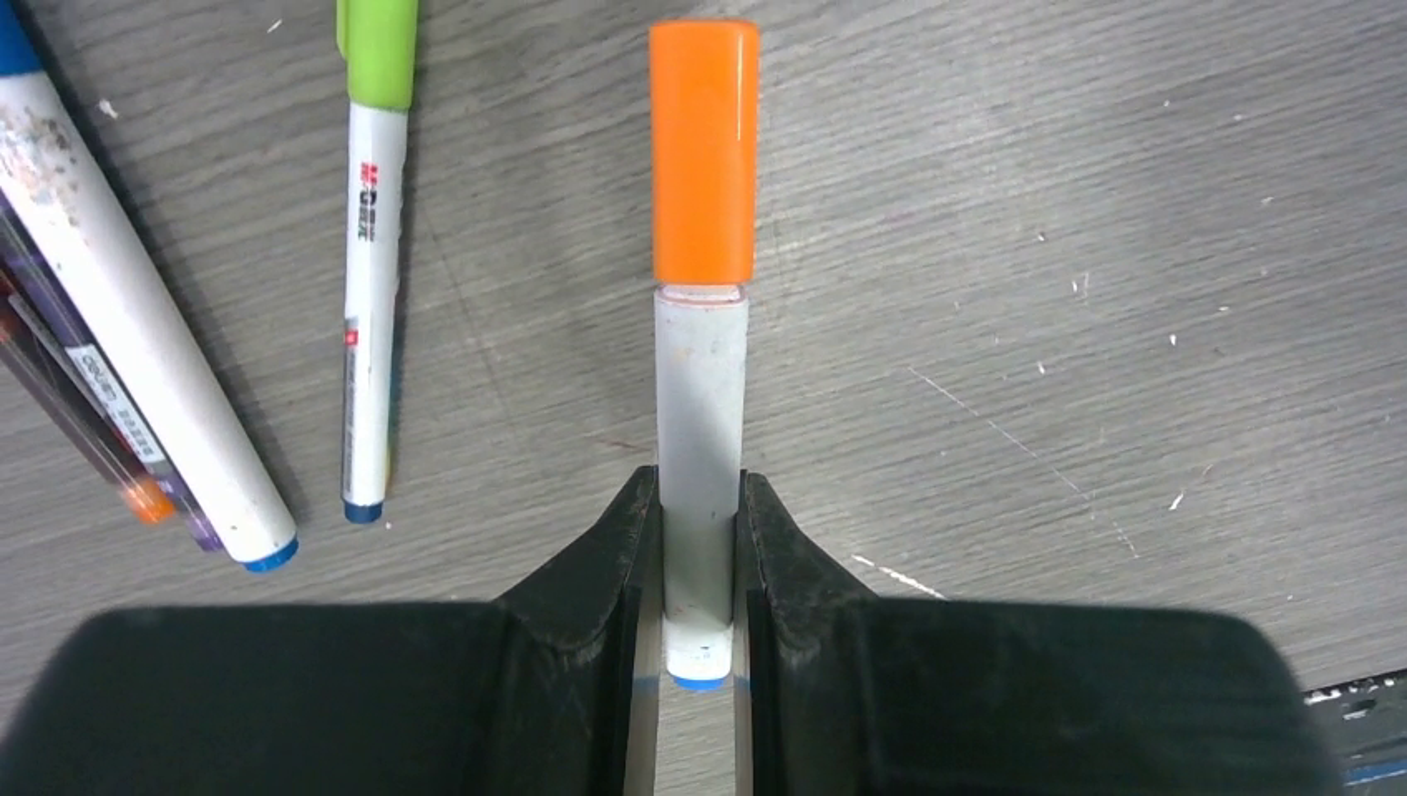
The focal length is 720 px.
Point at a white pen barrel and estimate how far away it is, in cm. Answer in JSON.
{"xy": [701, 314], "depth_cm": 9.4}
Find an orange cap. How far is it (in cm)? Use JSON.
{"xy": [701, 48], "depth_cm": 7.6}
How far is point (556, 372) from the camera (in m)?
0.170
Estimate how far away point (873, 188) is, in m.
0.155
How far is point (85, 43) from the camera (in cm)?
12.8
